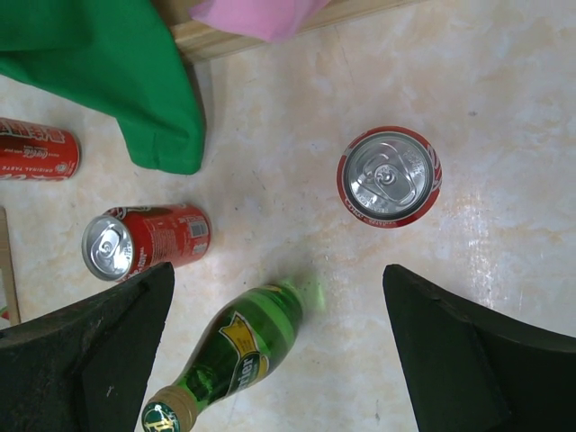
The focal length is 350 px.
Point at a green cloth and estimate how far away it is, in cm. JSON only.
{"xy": [108, 81], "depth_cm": 32.6}
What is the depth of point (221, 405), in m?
0.394
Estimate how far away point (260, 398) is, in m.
0.379
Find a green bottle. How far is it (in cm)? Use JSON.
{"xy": [238, 346], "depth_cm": 24.5}
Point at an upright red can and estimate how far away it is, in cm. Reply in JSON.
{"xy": [389, 175], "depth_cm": 21.1}
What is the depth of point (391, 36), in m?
0.311
